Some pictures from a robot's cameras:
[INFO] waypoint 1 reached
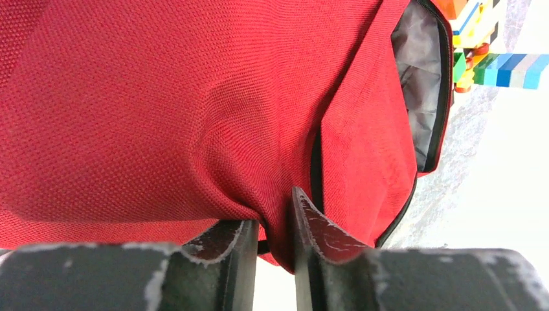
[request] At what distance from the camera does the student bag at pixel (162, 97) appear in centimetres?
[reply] roughly 9.5 cm
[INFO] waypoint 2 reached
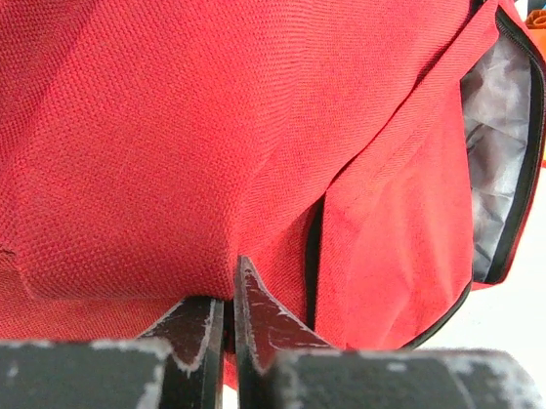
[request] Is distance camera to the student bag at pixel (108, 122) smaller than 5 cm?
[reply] no
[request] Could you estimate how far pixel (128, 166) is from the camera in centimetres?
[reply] roughly 11.4 cm
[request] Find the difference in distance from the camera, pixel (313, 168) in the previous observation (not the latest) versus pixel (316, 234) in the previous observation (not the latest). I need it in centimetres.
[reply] roughly 8.6 cm
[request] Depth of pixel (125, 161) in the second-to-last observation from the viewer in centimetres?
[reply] roughly 9.2 cm
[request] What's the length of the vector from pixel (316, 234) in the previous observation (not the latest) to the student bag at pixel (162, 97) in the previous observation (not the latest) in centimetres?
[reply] roughly 6.8 cm
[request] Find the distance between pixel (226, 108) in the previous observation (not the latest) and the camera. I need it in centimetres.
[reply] roughly 10.7 cm
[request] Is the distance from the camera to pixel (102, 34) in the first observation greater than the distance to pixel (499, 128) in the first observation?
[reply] no
